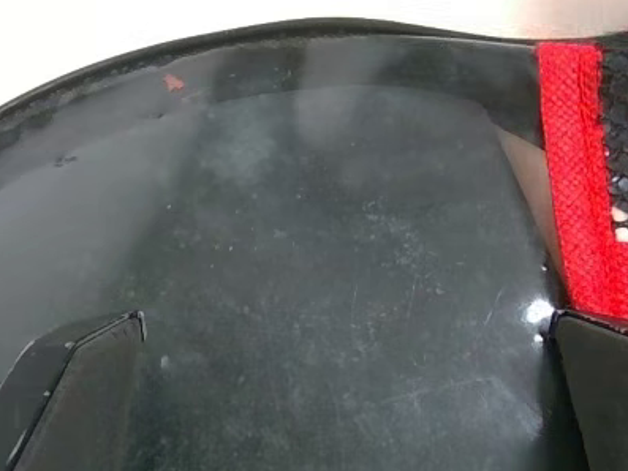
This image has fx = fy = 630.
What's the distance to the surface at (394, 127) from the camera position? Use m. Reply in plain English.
The camera is 0.133 metres from the surface at (394, 127).
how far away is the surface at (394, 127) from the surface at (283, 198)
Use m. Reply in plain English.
Roughly 0.028 metres.
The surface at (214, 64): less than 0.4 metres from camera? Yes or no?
yes
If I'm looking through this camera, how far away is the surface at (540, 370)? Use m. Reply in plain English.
Maybe 0.104 metres.
